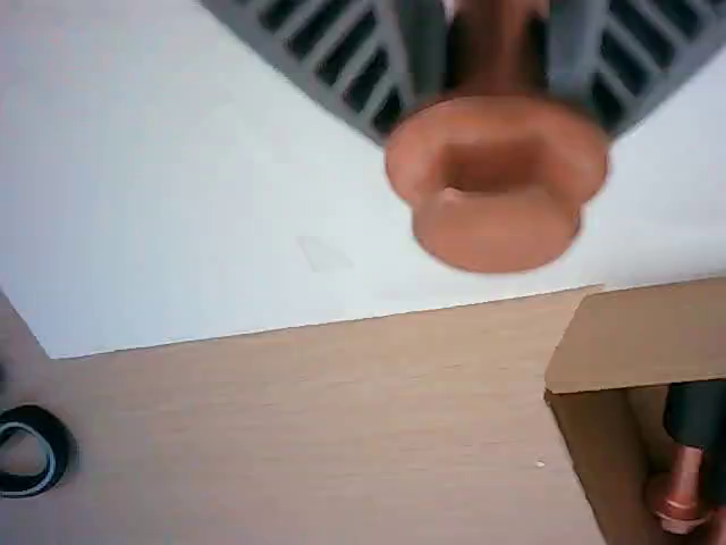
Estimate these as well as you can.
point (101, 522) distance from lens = 21.0 cm
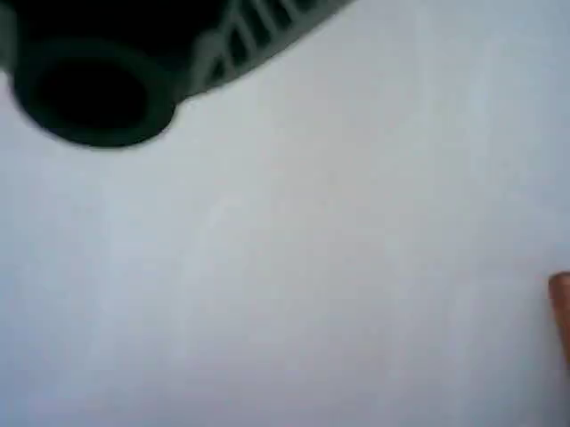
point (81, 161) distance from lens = 23.5 cm
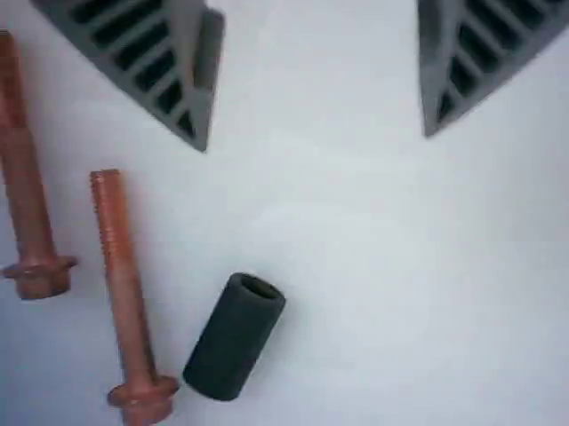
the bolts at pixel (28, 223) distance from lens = 20.3 cm
